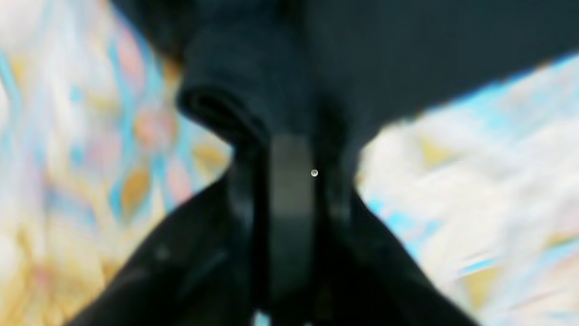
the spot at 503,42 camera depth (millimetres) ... 167
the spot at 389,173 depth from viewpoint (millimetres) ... 171
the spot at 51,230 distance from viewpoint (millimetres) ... 176
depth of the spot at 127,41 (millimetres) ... 174
